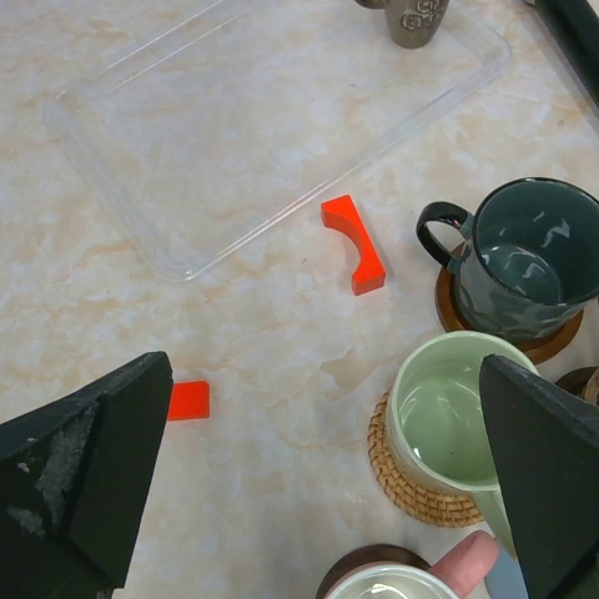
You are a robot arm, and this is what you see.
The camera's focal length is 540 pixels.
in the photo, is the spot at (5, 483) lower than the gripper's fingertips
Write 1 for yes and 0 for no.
1
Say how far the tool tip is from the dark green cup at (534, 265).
310 millimetres
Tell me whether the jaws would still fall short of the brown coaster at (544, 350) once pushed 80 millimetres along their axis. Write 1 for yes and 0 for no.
1
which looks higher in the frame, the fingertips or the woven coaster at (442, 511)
The fingertips
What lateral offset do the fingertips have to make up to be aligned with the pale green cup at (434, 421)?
Right by 79 millimetres
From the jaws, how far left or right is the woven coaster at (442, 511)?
Right by 80 millimetres
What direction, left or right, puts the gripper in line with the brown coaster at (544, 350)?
Right
